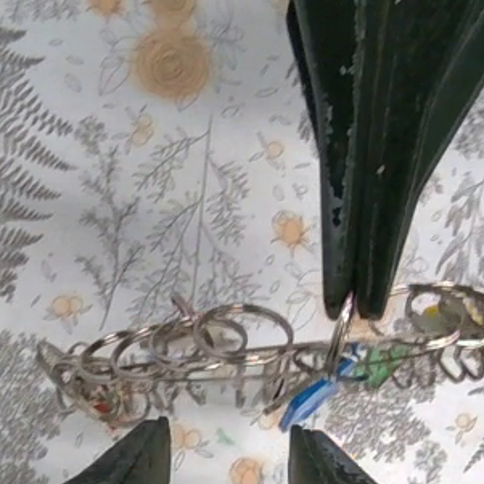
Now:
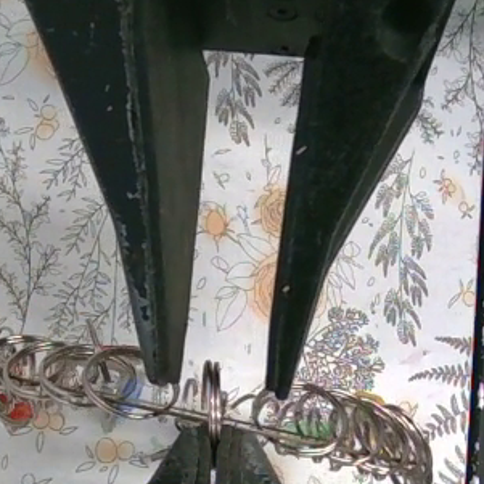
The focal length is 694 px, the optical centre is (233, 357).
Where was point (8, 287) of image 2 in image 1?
[95, 277]
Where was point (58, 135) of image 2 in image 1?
[151, 142]
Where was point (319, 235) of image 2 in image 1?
moved
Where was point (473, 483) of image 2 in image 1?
out of view
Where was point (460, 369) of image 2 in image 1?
out of view
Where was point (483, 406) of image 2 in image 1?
out of view
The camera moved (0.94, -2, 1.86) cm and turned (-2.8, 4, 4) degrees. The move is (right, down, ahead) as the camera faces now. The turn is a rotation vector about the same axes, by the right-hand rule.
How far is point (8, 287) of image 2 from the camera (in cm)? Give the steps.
Same point in image 1: (95, 277)
Lens distortion: small
Corrected for the turn = (95, 277) rotated by (2.8, -4, -4) degrees = (36, 253)
Disparity in y = 253 - 287 = -34 px
Pixels from centre = 253 - 357 = -104 px
Depth = (focal length * move down - pixels from centre * move ahead) / disparity = (694 * (-2) - (-104) * 1.86) / (-34) = (-1388 - (-193.44)) / (-34) = -1194.56 / (-34) = 35.1 cm
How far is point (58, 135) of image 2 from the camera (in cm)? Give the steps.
Same point in image 1: (151, 142)
Lens distortion: small
Corrected for the turn = (151, 142) rotated by (2.8, -4, -4) degrees = (83, 110)
Disparity in x = 83 - 58 = 25 px
Pixels from centre = 83 - 233 = -150 px
Depth = (focal length * move right - pixels from centre * move ahead) / disparity = (694 * 0.94 - (-150) * 1.86) / 25 = (652.36 - (-279)) / 25 = 931.36 / 25 = 37.3 cm
